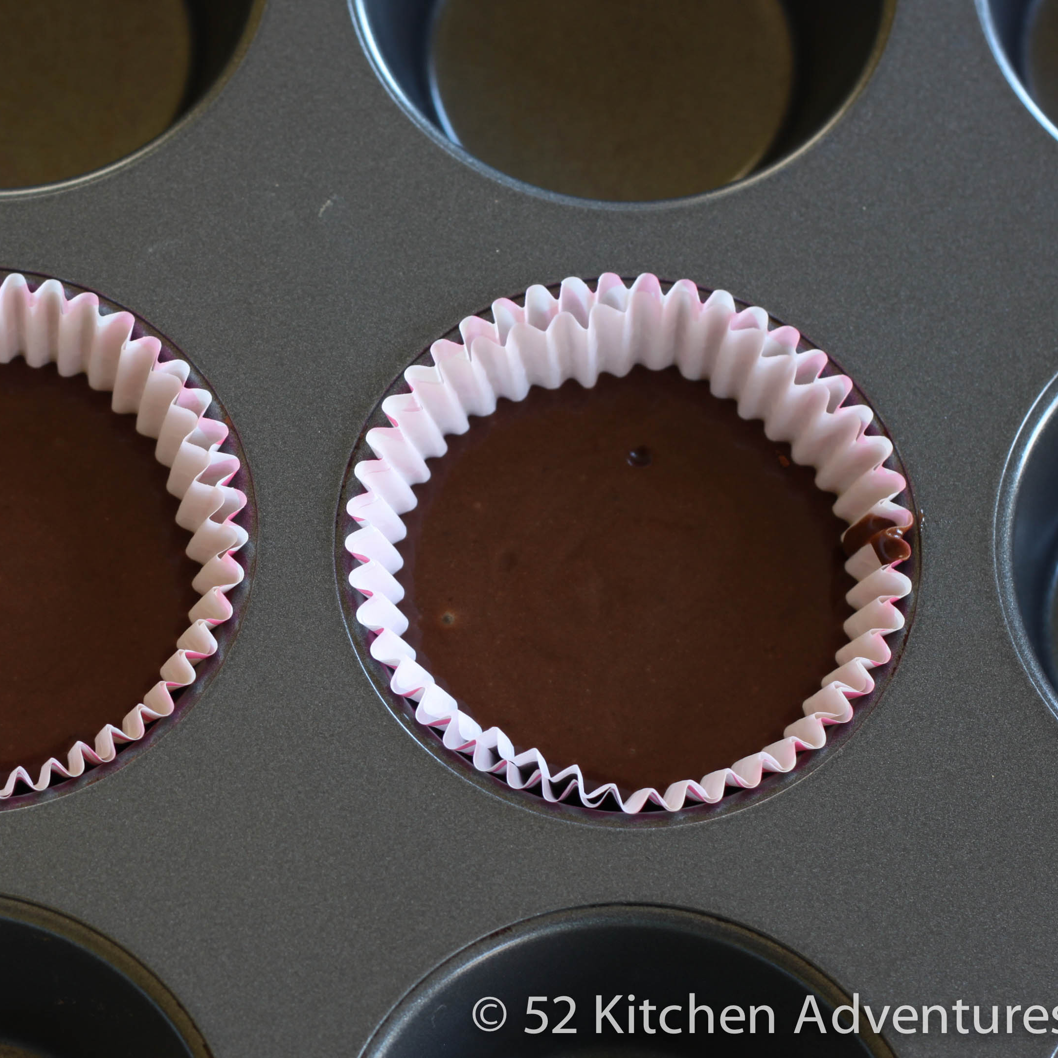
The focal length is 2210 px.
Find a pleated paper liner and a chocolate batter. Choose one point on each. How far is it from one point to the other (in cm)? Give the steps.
Pleated paper liner: at (581, 357), depth ≈ 27.6 cm
Chocolate batter: at (626, 580), depth ≈ 27.7 cm
Difference across the image ≈ 2.8 cm
Depth difference = 27.7 − 27.6 = 0.1 cm
Total distance = √(difference across the image² + depth difference²) = √(2.8² + 0.1²) = 2.8 cm
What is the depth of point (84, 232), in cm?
27.4
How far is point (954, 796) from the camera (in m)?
0.258
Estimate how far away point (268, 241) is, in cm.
27.4
